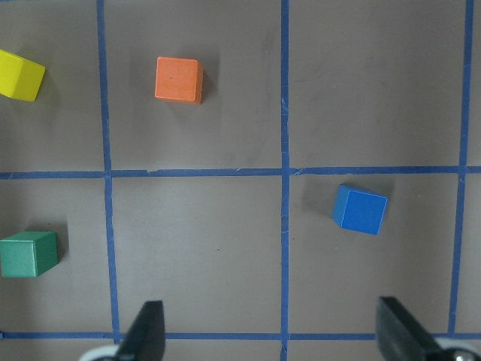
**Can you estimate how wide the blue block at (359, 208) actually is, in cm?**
About 6.3 centimeters.

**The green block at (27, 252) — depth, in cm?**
I'd estimate 44.9 centimeters.

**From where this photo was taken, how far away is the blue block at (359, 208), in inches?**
Roughly 16.8 inches from the viewpoint.

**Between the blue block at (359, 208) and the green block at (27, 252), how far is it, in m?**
They're about 0.424 meters apart.

